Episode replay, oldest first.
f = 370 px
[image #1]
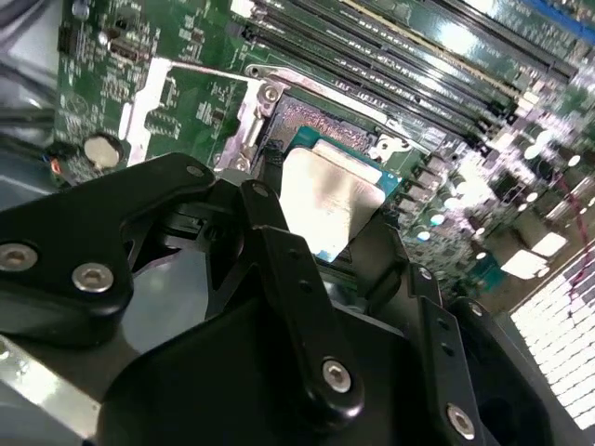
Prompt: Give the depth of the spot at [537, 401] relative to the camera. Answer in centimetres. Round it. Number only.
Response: 8

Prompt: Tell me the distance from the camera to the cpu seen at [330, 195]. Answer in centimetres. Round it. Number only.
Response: 15

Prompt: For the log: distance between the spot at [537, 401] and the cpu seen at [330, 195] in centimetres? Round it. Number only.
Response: 9

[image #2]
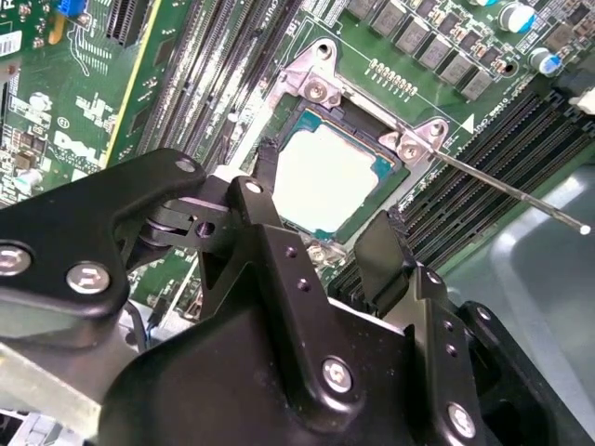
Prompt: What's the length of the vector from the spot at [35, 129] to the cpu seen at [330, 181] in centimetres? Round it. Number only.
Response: 14

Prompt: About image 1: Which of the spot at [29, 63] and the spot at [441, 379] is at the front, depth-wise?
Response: spot at [441, 379]

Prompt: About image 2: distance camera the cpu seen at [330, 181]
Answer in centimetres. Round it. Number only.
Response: 16

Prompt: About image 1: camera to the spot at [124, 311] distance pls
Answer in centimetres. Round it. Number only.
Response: 6

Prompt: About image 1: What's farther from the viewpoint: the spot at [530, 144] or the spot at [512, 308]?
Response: spot at [512, 308]

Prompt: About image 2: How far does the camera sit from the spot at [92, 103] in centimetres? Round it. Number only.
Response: 16

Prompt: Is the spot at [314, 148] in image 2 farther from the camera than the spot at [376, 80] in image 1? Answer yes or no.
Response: No

